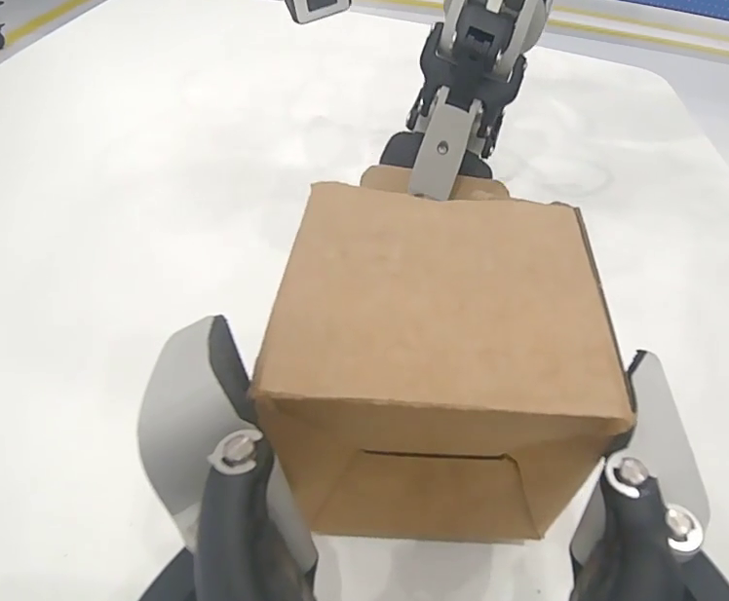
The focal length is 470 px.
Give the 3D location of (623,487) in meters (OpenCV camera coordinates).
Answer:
(0.047, 0.034, 0.076)

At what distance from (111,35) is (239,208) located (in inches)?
11.61

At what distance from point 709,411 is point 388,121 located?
29.0 centimetres

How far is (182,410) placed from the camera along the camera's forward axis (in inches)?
3.47

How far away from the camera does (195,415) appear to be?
0.289 feet

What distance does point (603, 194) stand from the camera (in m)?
0.31

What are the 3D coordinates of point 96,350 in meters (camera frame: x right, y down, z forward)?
(-0.110, 0.021, 0.208)

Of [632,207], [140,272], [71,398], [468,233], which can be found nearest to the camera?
[468,233]

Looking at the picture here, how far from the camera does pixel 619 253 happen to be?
26.9 centimetres

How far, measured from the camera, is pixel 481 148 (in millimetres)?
255

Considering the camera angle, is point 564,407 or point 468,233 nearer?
point 564,407

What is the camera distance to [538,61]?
1.599ft

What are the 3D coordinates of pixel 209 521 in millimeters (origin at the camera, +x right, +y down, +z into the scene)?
(-25, 35, 75)

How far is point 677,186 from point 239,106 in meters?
0.33

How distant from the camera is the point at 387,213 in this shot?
0.13m

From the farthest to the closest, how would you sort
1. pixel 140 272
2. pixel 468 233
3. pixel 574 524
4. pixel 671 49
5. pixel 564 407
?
pixel 671 49 > pixel 140 272 > pixel 574 524 > pixel 468 233 > pixel 564 407

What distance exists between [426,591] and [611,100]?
0.47 m

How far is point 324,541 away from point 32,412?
12.2 cm

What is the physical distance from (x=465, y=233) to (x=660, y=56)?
2974 mm

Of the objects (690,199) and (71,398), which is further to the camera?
(690,199)

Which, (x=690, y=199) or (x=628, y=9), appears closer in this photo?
(x=690, y=199)

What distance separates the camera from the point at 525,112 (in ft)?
1.30

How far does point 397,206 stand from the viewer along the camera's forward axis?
0.437 ft
